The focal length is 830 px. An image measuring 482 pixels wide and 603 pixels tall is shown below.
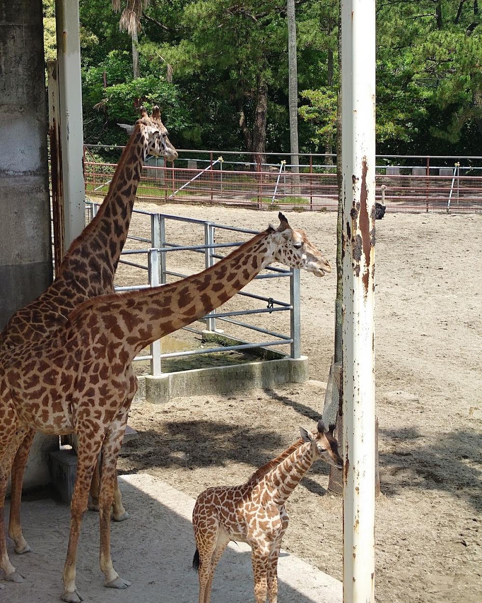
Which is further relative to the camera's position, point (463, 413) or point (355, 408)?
point (463, 413)

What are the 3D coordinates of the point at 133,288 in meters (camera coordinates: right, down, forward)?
(-1.09, -0.13, 8.50)

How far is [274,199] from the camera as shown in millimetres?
20469

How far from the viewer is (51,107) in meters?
5.73

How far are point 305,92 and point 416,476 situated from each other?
76.7 feet

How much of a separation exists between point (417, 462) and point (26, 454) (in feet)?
10.3

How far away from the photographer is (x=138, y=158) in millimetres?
5594

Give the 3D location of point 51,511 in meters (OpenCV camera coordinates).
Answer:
(-1.26, 1.40, 5.55)

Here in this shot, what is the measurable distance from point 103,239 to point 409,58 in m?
24.8

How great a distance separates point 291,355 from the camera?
8727 mm

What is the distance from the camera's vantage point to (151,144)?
5.84m

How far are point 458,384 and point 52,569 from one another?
498 cm

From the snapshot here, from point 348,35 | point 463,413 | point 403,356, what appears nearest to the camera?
point 348,35

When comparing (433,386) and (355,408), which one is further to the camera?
(433,386)

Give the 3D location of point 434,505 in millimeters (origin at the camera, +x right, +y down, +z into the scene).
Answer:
(1340, 1415, 5777)

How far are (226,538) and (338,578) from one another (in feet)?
3.57

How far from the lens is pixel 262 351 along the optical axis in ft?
29.8

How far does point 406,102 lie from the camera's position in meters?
28.4

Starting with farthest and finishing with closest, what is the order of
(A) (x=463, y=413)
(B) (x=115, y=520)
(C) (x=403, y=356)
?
(C) (x=403, y=356) → (A) (x=463, y=413) → (B) (x=115, y=520)

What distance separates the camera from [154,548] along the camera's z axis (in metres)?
4.97

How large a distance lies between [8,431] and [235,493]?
4.65ft

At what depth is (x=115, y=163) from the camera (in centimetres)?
2692

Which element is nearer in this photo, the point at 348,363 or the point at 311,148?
the point at 348,363
